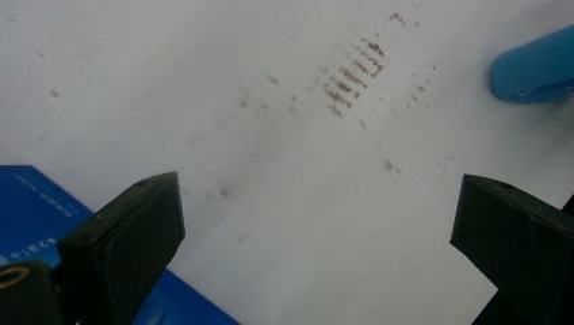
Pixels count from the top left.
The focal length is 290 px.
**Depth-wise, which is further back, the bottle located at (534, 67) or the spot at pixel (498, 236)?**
the bottle located at (534, 67)

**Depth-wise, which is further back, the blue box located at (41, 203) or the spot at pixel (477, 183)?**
the blue box located at (41, 203)

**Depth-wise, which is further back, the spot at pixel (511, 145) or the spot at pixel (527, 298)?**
the spot at pixel (511, 145)

